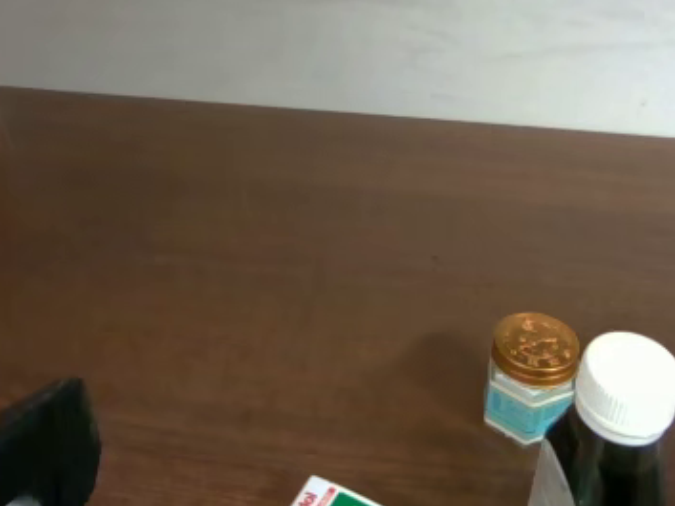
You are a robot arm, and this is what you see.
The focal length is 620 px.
Query: Is the white cap on the left or right of the gripper as seen in the photo?
1) right 2) left
Result: 1
Query: Please estimate how far the white cap lies ahead of the gripper tips along its pointing axis.
1) 5.3 inches 2) 2.9 inches 3) 1.5 inches
Result: 2
Query: Tool tip moves 2 inches along its heading. Still short of the container at 534,358 afterwards?
1) No 2) Yes
Result: 2
